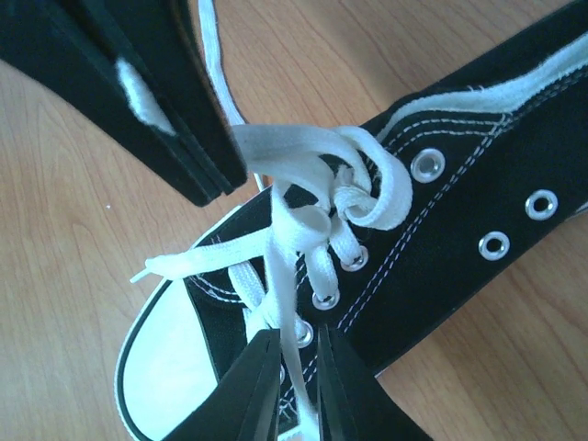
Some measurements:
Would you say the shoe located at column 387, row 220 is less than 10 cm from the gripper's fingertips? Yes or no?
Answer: Yes.
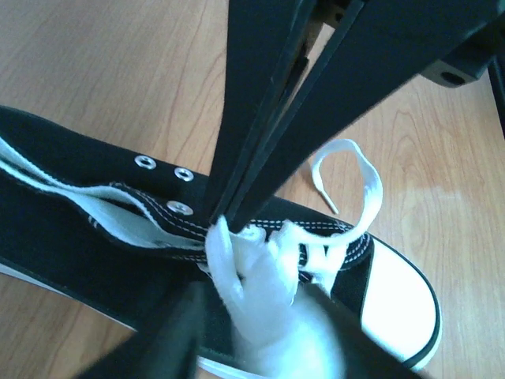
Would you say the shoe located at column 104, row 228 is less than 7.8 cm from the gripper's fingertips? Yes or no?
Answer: Yes.
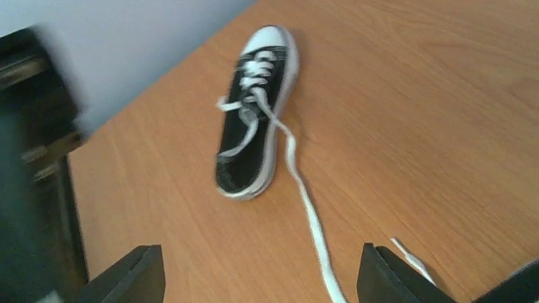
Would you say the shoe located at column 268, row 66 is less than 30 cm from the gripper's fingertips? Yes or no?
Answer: No.
